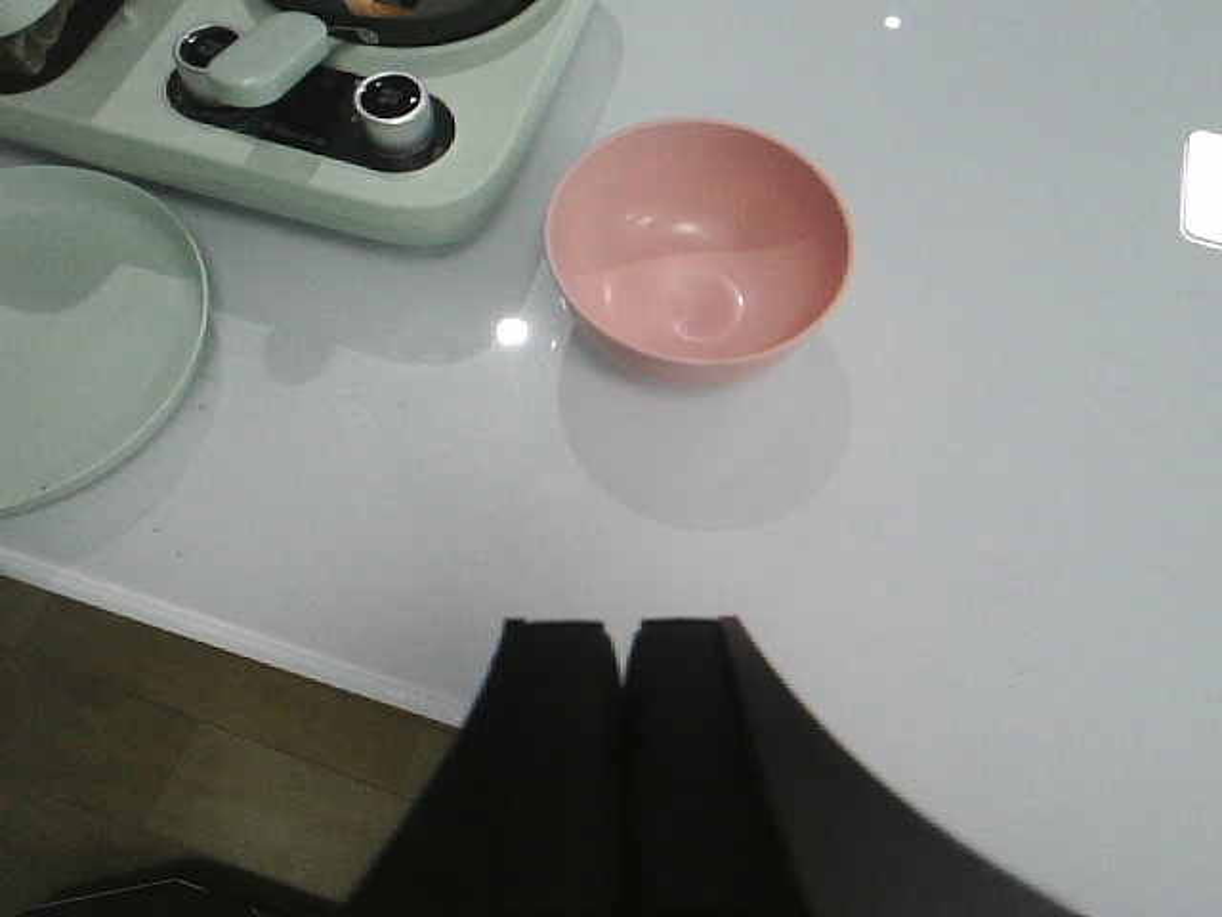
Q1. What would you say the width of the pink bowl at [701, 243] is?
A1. 0.128 meters.

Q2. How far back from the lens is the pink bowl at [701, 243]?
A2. 0.446 meters.

